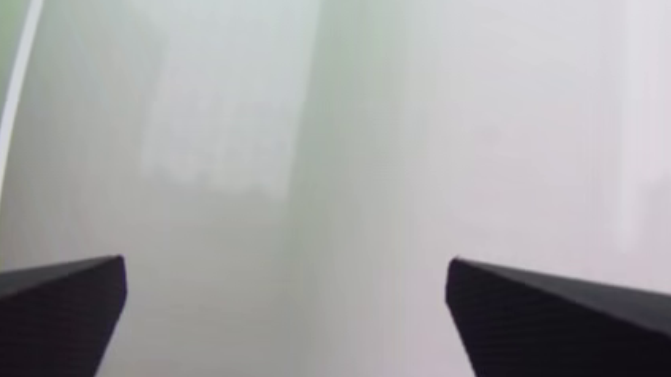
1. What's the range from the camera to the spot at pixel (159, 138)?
About 73.3 centimetres
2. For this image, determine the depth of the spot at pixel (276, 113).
About 71.8 centimetres
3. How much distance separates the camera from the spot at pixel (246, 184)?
About 71.6 centimetres
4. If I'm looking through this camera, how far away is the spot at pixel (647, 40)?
About 67.3 centimetres
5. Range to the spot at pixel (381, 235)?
About 69.4 centimetres
